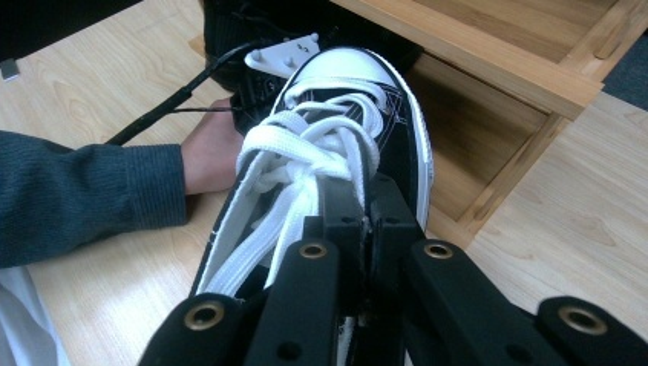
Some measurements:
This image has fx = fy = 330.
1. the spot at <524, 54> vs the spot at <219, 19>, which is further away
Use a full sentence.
Looking at the spot at <524, 54> and the spot at <219, 19>, the one further back is the spot at <219, 19>.
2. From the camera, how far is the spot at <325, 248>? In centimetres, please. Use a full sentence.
In this image, the depth of the spot at <325, 248> is roughly 7 centimetres.
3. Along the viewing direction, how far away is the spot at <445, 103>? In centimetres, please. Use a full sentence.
The spot at <445, 103> lies at roughly 40 centimetres from the camera.
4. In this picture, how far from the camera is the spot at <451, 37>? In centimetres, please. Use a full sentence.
Judging by eye, the spot at <451, 37> is 18 centimetres from the camera.
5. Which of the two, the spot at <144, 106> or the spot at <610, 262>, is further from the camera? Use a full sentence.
Looking at the spot at <144, 106> and the spot at <610, 262>, the one further back is the spot at <144, 106>.
